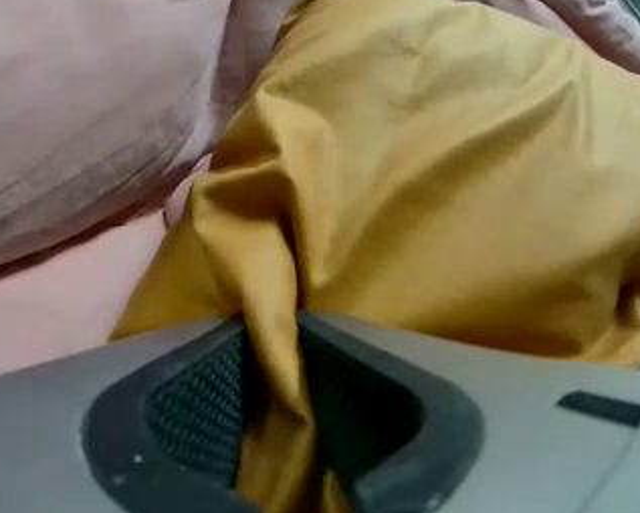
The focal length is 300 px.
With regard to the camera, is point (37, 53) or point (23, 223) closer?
point (37, 53)

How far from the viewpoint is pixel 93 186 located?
135 millimetres

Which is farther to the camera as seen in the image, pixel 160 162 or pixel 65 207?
pixel 160 162

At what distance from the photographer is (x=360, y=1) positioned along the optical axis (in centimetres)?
13.7

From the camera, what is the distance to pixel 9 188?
3.63 inches

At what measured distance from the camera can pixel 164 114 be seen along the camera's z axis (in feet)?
0.480

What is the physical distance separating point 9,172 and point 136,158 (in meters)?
0.071

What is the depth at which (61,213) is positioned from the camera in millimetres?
128

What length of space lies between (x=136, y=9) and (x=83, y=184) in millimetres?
98

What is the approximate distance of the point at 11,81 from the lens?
2.79 inches

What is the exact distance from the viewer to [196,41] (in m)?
0.139

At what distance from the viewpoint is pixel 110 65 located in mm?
103

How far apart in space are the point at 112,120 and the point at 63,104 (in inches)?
1.07

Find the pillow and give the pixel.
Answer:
(483, 176)

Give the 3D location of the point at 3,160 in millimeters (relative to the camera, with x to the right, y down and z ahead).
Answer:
(-133, -31, 83)

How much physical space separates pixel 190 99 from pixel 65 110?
8.1cm

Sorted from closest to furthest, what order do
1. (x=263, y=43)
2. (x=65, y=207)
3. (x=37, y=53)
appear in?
(x=37, y=53) → (x=65, y=207) → (x=263, y=43)

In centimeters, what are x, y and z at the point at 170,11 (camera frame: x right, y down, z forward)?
(-7.8, -12.8, 11.4)
